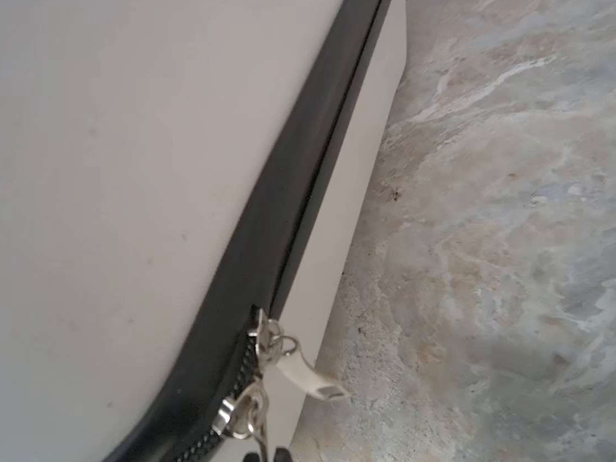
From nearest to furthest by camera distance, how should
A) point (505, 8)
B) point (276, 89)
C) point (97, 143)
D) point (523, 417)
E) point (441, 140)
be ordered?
point (97, 143), point (276, 89), point (523, 417), point (441, 140), point (505, 8)

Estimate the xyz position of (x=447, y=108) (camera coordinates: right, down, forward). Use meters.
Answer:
(0.096, -0.080, 0.289)

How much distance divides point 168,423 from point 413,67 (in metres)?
0.318

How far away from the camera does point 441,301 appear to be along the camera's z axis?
0.213m

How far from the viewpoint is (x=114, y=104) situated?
58 millimetres

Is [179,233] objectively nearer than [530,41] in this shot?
Yes

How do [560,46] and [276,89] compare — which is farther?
[560,46]

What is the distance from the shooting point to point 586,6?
0.971 ft

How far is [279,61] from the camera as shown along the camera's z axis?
96 mm

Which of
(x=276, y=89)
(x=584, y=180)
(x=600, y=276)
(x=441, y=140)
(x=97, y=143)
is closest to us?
(x=97, y=143)

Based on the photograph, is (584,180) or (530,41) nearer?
(584,180)

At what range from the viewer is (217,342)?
0.084 meters

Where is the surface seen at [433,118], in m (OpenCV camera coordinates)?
(0.087, -0.074, 0.289)

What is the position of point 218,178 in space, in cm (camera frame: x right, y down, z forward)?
(-2.0, -1.0, 7.8)

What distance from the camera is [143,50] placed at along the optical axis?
0.205 feet

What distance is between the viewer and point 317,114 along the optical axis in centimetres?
10.8

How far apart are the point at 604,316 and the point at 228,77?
0.196m

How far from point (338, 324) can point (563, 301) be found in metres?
0.110

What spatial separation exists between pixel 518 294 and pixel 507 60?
6.76 inches

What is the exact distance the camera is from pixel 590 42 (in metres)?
0.277

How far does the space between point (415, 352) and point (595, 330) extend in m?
0.077

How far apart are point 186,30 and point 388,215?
0.660ft

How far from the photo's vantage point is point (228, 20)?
0.080 m
